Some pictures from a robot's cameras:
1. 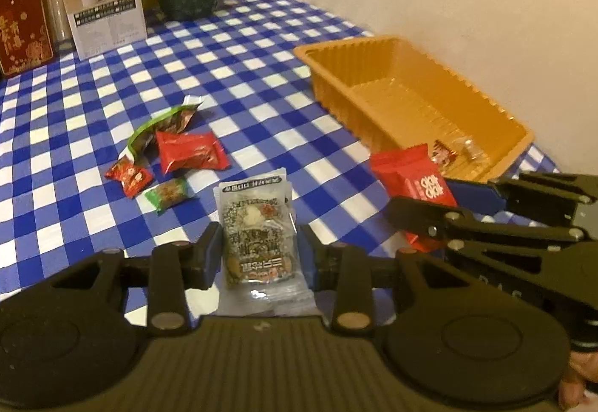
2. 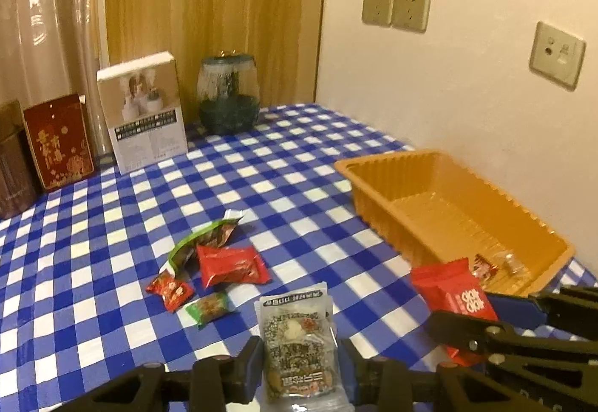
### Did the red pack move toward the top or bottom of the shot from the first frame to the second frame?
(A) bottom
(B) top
A

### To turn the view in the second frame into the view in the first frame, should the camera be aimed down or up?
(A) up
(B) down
B

